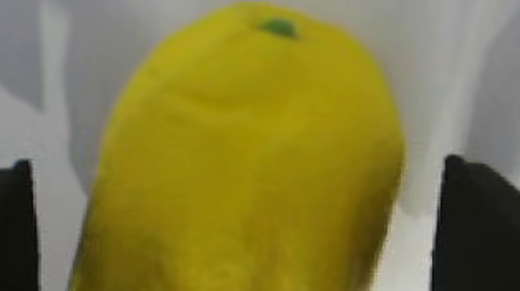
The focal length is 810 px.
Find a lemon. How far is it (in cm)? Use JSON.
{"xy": [235, 232], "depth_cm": 9.8}
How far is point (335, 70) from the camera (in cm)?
10.9
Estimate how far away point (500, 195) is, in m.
0.104
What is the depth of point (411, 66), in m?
0.137
